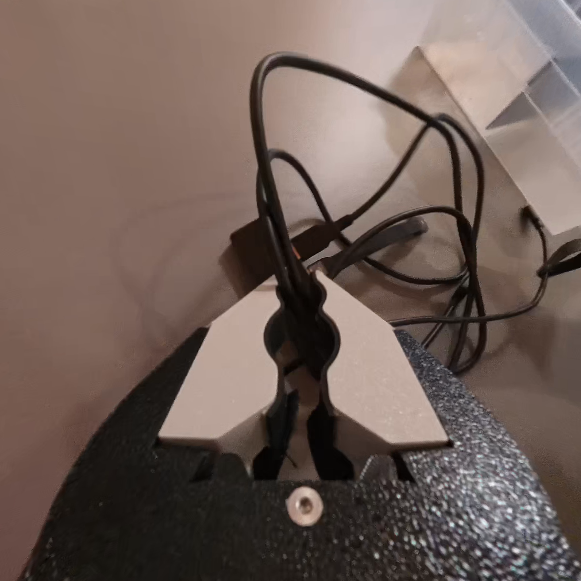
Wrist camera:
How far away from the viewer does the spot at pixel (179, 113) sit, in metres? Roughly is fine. 0.23 metres
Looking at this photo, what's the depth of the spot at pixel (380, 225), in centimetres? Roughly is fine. 21 centimetres
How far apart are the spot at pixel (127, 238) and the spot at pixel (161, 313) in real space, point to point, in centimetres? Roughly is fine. 5 centimetres
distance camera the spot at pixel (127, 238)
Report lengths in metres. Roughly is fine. 0.18 metres
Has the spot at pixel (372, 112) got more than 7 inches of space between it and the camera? Yes
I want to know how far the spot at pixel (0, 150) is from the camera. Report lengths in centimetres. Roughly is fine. 18 centimetres
